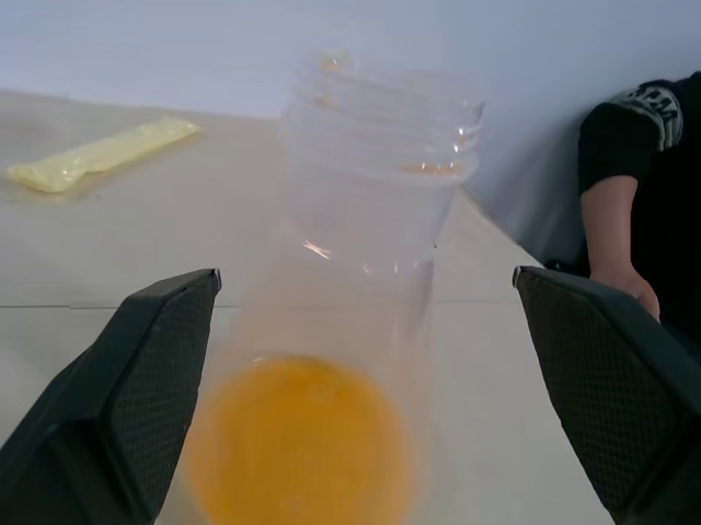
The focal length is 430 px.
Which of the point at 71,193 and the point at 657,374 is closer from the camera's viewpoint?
the point at 657,374

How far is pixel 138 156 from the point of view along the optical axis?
44.1 cm

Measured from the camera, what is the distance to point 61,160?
1.218 ft

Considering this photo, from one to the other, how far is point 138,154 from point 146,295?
412mm

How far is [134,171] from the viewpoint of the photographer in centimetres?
43.4

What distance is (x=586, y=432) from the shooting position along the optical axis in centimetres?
7.2

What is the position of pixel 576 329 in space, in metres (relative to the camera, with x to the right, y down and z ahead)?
(0.040, 0.012, 0.075)

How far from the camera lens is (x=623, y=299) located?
7.1 cm

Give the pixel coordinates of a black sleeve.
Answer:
(641, 165)

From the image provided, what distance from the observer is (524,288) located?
0.096 m

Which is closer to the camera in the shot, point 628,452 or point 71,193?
point 628,452

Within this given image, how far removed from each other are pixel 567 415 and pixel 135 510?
0.073m

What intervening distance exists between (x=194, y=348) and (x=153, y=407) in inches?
0.79

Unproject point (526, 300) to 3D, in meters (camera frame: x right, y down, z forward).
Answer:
(0.040, 0.009, 0.095)

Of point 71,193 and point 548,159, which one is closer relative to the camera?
point 71,193

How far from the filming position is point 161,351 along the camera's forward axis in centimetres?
6.8

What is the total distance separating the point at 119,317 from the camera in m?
0.068
